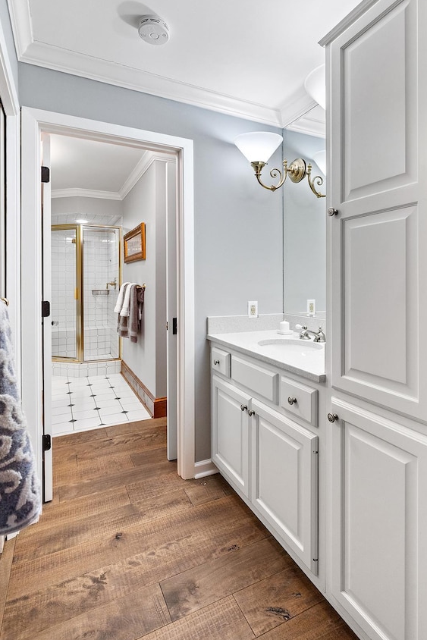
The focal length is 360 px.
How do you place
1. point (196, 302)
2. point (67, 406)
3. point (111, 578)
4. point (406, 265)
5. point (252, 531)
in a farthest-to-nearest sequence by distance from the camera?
point (67, 406)
point (196, 302)
point (252, 531)
point (111, 578)
point (406, 265)

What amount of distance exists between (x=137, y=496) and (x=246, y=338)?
1103mm

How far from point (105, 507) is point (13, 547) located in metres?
0.45

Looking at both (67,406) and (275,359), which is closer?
(275,359)

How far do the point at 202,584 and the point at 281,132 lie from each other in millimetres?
2600

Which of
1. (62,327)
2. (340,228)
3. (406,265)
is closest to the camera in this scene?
(406,265)

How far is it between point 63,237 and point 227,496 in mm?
4146

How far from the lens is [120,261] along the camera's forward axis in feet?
16.4

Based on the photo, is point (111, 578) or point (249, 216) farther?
point (249, 216)

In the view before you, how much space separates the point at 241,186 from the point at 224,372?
120 cm

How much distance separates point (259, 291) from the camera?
2451 mm

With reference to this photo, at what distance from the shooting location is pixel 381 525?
108 cm

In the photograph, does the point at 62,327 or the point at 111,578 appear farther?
the point at 62,327

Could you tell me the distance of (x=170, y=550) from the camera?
1.71 meters

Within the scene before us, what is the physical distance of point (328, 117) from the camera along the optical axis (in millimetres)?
1231

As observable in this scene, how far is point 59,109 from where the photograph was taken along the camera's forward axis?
1.83 meters

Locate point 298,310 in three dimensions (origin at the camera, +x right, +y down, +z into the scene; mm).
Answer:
(556, -66, 2370)

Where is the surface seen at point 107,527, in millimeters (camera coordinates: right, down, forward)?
(-533, 1038, 1873)

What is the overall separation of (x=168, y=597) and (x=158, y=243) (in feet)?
8.45

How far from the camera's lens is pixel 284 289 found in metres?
2.52

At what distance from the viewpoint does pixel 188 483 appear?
7.43 feet

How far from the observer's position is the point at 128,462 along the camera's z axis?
8.27ft

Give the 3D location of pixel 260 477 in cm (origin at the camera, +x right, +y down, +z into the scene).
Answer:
(22, 75, 177)
